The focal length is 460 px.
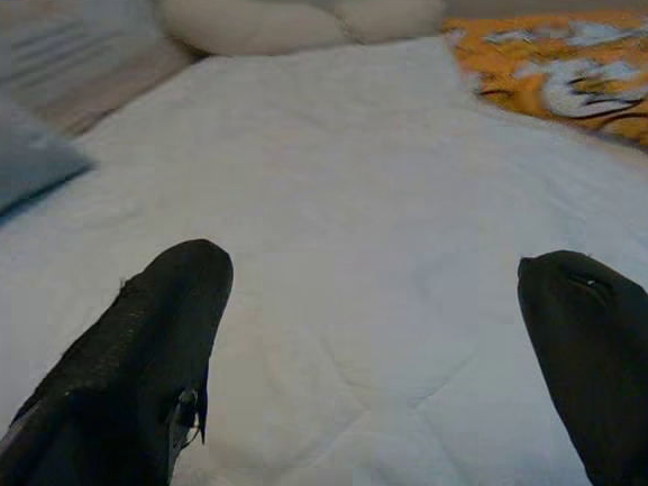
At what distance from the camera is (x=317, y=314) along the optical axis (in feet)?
1.308

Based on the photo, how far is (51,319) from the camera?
437 mm

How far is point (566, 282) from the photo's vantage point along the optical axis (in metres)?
0.082

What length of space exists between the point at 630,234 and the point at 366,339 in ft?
0.932

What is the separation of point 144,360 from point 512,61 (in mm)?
982

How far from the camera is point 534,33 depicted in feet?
3.364

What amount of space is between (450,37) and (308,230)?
0.818 m

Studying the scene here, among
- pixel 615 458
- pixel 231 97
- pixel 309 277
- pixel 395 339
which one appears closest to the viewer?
pixel 615 458

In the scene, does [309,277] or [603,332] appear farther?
[309,277]

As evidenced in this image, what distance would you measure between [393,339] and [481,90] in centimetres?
57.9

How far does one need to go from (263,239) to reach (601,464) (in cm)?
44.8

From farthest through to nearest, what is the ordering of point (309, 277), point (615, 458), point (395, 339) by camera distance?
1. point (309, 277)
2. point (395, 339)
3. point (615, 458)

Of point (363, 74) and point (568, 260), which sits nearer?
point (568, 260)

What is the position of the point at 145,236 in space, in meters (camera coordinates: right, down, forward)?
(-0.206, -0.007, 0.536)

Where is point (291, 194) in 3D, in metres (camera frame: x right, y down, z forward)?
(-0.041, -0.060, 0.581)

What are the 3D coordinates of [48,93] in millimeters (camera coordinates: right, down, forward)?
(-522, -283, 876)

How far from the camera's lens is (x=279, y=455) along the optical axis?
0.319 metres

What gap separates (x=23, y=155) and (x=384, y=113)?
536mm

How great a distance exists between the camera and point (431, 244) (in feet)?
1.511

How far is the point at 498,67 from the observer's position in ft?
2.815

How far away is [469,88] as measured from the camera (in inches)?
32.33

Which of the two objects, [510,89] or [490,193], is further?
[510,89]

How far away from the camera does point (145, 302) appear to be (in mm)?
72
